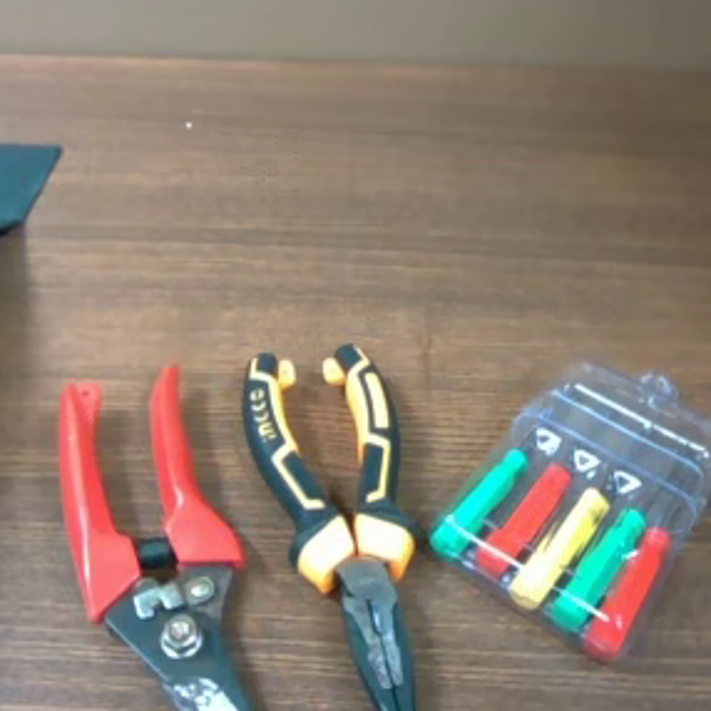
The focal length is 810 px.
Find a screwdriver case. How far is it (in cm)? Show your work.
Position in the image: (563, 528)
Opposite edges: (508, 436), (677, 550)
Size in the image = √((677 - 508)² + (550 - 436)²) = 204 px
Physical size ≈ 7.1 cm
Depth = focal length × physical size / size in the image = 810 × 7.1 / 204 = 28.2 cm
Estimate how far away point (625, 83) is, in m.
0.585
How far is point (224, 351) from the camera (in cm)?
35.1
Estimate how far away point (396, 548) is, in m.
0.260
